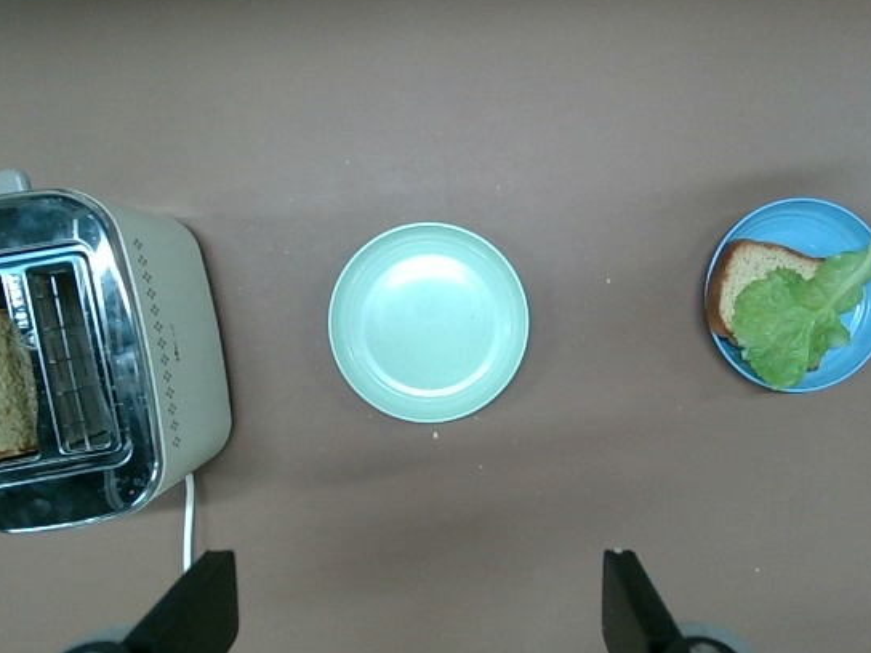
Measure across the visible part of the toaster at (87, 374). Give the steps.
True span ≈ 24.1 cm
Endpoints: (81, 193), (92, 523)
Span in pixels = √((92 − 81)² + (523 − 193)²) = 330 px
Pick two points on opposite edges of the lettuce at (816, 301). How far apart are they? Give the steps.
True span ≈ 9.5 cm
Endpoints: (790, 269), (849, 342)
Span in pixels = √((849 − 790)² + (342 − 269)²) = 94 px
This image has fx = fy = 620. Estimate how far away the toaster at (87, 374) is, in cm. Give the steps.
Depth = focal length × true span / span in pixels = 620 × 24.1 / 330 = 45.3 cm
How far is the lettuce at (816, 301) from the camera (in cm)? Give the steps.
Depth = focal length × true span / span in pixels = 620 × 9.5 / 94 = 62.7 cm
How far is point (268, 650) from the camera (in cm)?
64.9
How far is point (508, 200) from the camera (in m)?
0.635
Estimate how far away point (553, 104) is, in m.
0.632
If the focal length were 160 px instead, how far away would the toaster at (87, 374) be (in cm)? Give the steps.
Depth = focal length × true span / span in pixels = 160 × 24.1 / 330 = 11.7 cm
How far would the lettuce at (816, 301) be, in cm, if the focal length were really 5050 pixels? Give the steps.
Depth = focal length × true span / span in pixels = 5050 × 9.5 / 94 = 510.4 cm
